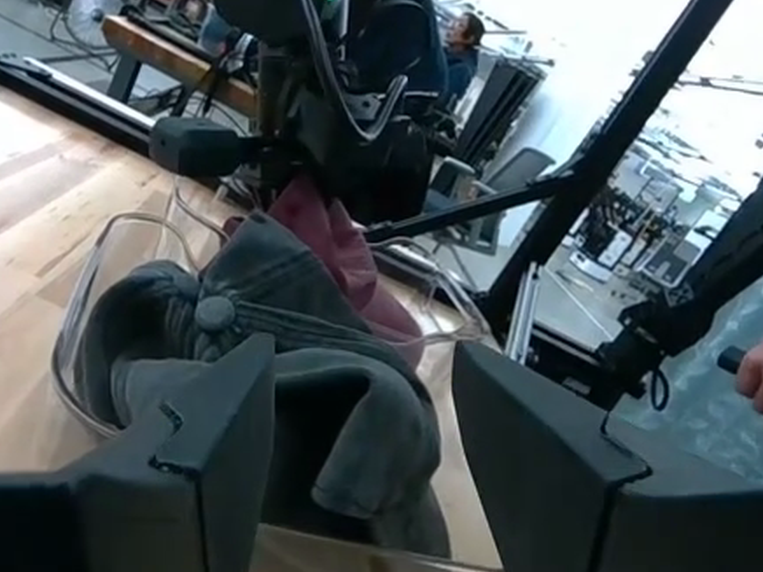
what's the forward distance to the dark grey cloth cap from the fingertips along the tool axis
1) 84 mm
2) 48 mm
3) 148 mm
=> 3)
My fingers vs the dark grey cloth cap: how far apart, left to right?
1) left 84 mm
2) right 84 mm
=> 1)
